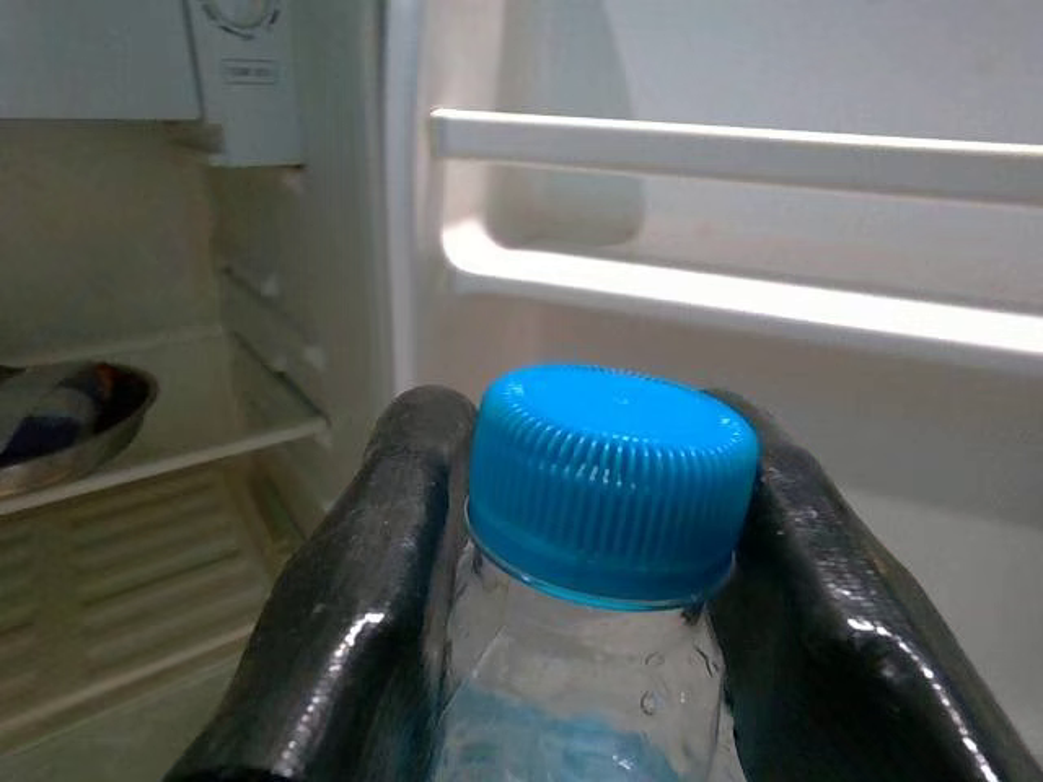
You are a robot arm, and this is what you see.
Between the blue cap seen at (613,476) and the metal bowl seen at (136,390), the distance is 47.4 cm.
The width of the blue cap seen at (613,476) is 2.9 cm.
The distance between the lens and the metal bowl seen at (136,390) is 44.8 cm.
